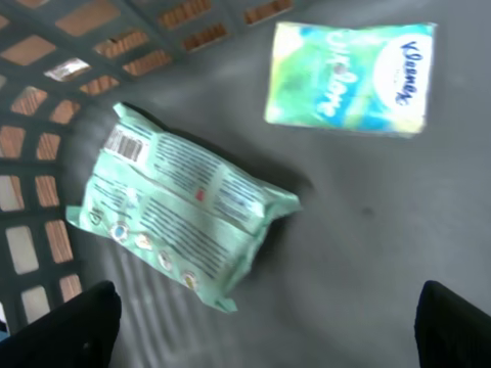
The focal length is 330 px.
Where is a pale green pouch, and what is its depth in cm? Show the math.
Position in the image: (180, 205)
Opposite edges: (150, 264), (209, 152)
Size in the image = sqrt((209 - 150)**2 + (264 - 152)**2) = 127 px
True size ~ 7.3 cm
Depth = focal length * true size / size in the image = 330 * 7.3 / 127 = 19.0 cm
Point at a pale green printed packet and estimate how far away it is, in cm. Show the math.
Position in the image: (350, 73)
Opposite edges: (272, 67), (429, 80)
Size in the image = sqrt((429 - 272)**2 + (80 - 67)**2) = 158 px
True size ~ 7.3 cm
Depth = focal length * true size / size in the image = 330 * 7.3 / 158 = 15.2 cm
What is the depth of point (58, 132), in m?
0.21
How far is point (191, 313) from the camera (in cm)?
21.0
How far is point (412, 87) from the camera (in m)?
0.15
